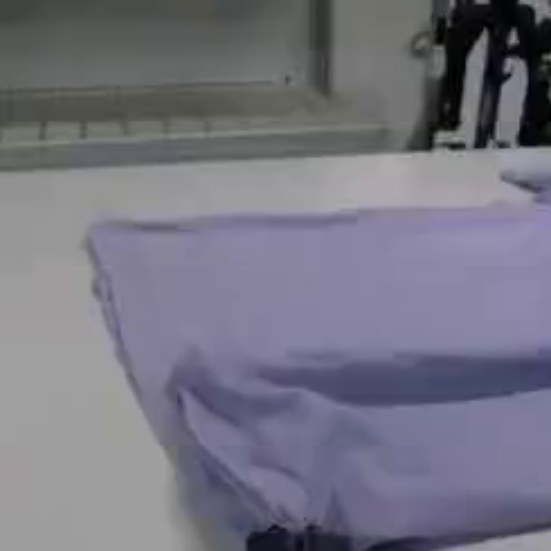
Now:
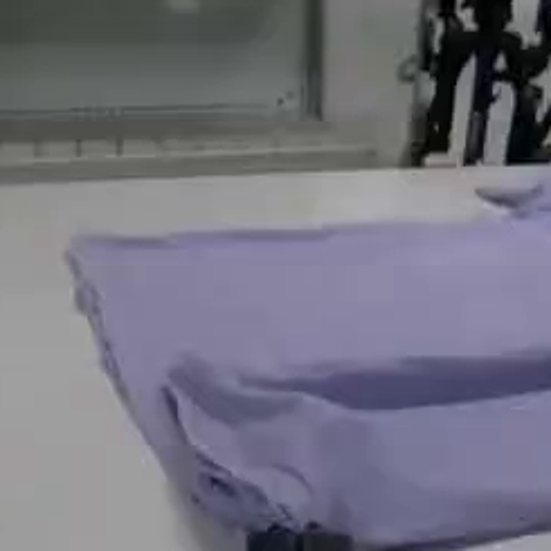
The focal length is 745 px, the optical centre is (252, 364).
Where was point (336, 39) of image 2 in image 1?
[344, 14]
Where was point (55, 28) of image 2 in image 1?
[58, 5]
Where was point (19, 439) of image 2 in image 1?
[39, 450]
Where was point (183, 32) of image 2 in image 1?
[188, 8]
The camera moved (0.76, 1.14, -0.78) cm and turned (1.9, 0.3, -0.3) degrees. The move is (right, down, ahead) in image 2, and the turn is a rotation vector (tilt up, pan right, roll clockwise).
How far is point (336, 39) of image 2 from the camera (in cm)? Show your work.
In image 1: (344, 14)
Lens distortion: small
With the camera's turn undone = (344, 14) rotated by (-1.9, -0.3, 0.3) degrees = (340, 44)
Shift in y = 44 - 39 = 5 px, too small to triangulate
Depth ~ 135.4 cm
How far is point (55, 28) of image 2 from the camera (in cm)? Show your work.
In image 1: (58, 5)
Lens distortion: small
With the camera's turn undone = (58, 5) rotated by (-1.9, -0.3, 0.3) degrees = (59, 34)
Shift in y = 34 - 28 = 6 px, too small to triangulate
Depth ~ 125.0 cm
